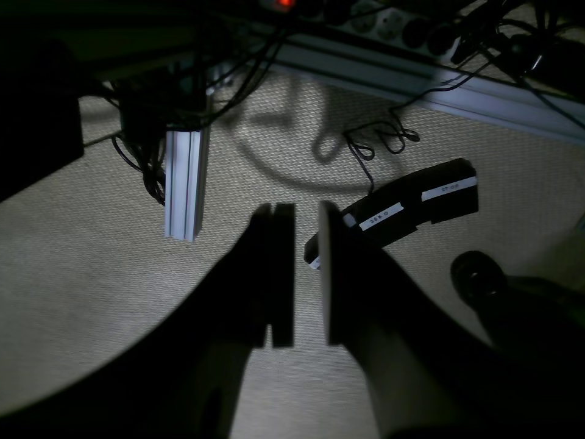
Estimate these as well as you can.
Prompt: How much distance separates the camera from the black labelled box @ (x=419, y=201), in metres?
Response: 0.598 metres or so.

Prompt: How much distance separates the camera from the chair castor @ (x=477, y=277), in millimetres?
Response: Maybe 683 millimetres.

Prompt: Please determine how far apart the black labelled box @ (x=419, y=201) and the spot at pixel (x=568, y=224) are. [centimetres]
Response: roughly 32.5 centimetres

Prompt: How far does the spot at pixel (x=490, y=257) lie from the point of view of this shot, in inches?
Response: Its depth is about 27.6 inches.

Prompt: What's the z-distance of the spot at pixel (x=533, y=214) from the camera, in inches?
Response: Approximately 25.0 inches.

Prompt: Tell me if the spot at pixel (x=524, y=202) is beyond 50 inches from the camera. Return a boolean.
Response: False

